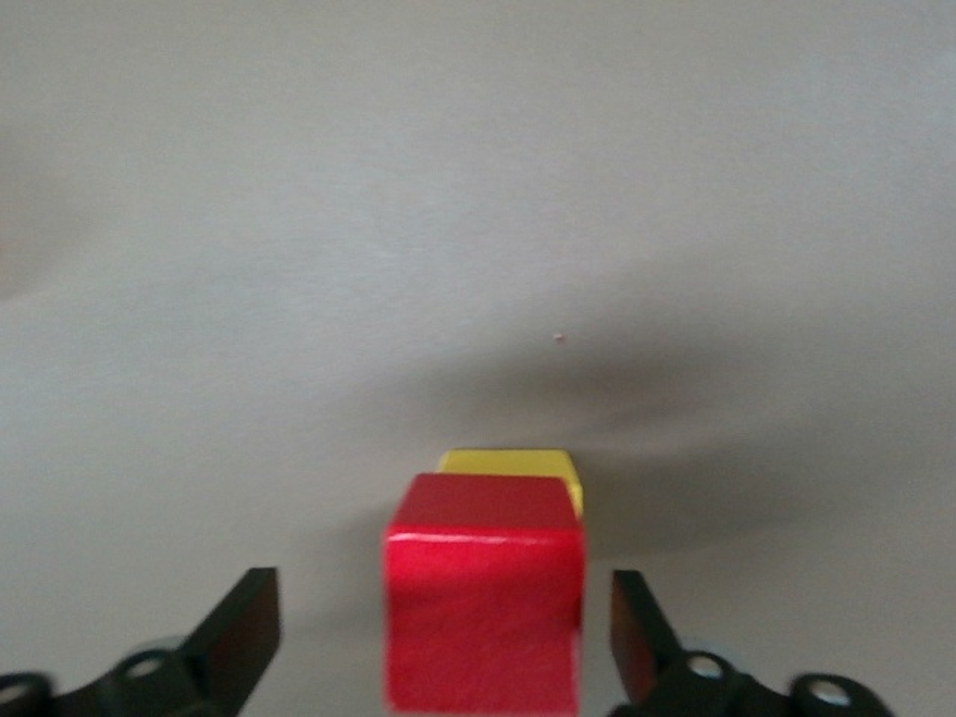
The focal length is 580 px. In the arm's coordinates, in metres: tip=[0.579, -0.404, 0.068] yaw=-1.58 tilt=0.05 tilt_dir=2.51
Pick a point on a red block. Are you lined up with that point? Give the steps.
Red block: at (483, 548)
Where the gripper would land: (446, 583)
Gap right in the picture ≈ 0.012 m
Gap up in the picture ≈ 0.019 m
Picture right, in the arm's axes = (cos(yaw), sin(yaw)) = (cos(-1.58), sin(-1.58)) = (-0.009, -1.000)
Picture up, in the arm's axes = (-sin(yaw), cos(yaw)) = (1.000, -0.009)
Move = gap right * picture right + gap up * picture up = 0.012 * (-0.009, -1.000) + 0.019 * (1.000, -0.009) = (0.019, -0.012) m
Target = tip + move = (0.579, -0.404) + (0.019, -0.012) = (0.598, -0.416) m
Distance to move = sqrt(0.019^2 + (-0.012)^2) = 0.022 m
Lined up (within 0.02 m)? 0.022 >= 0.02, so no
